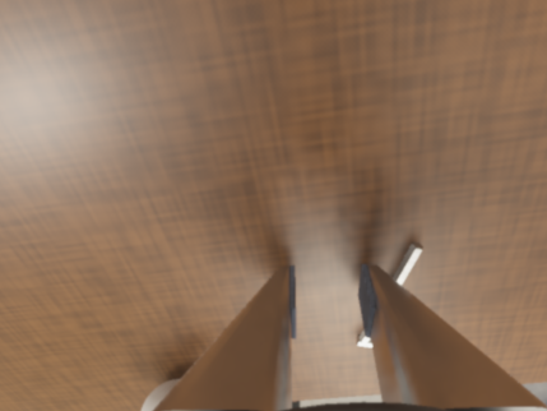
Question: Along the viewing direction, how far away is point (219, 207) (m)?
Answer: 0.109

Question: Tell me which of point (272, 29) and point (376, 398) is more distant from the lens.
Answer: point (376, 398)

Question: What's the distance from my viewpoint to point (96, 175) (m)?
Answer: 0.104

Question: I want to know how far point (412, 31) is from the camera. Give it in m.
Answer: 0.081

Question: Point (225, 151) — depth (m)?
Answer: 0.099

